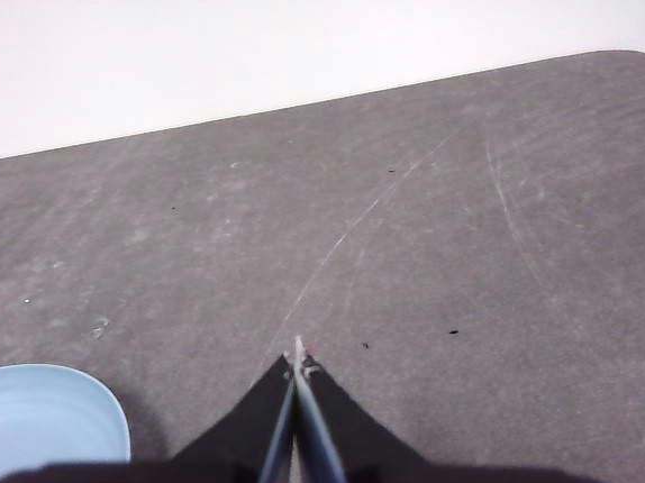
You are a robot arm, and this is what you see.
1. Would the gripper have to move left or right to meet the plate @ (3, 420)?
left
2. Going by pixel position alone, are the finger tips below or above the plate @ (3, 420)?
above
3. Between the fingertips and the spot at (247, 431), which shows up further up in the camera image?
the fingertips
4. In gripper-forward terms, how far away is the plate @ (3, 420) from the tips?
approx. 131mm
